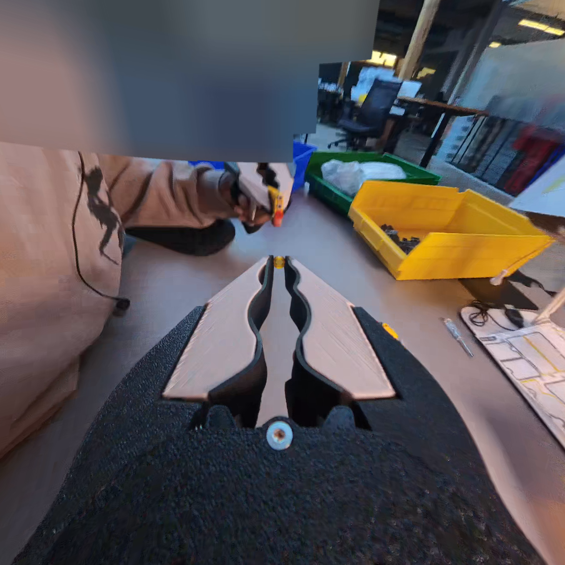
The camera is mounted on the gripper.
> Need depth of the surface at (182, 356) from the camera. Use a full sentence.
The surface at (182, 356) is at a depth of 74 millimeters.
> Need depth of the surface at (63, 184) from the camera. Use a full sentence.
The surface at (63, 184) is at a depth of 213 millimeters.
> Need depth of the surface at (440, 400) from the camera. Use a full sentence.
The surface at (440, 400) is at a depth of 63 millimeters.
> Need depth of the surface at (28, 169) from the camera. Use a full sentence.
The surface at (28, 169) is at a depth of 180 millimeters.
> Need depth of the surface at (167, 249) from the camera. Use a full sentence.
The surface at (167, 249) is at a depth of 386 millimeters.
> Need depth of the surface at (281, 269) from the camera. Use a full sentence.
The surface at (281, 269) is at a depth of 390 millimeters.
